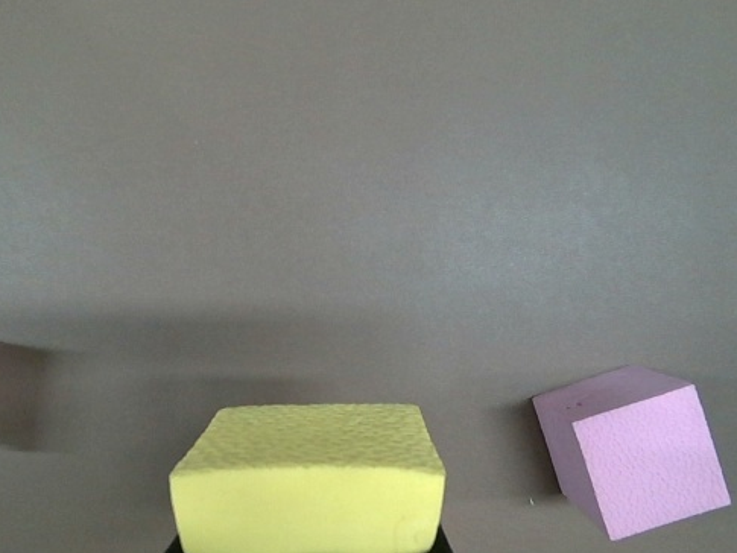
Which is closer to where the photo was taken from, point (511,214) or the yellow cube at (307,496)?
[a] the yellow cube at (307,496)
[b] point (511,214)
a
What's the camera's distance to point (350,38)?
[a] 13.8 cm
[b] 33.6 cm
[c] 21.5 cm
b
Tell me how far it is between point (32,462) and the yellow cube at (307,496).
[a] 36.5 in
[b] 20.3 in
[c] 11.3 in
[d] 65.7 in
c
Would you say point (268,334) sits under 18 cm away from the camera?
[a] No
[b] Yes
a
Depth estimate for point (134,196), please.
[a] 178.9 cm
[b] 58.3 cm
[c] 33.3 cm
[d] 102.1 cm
c
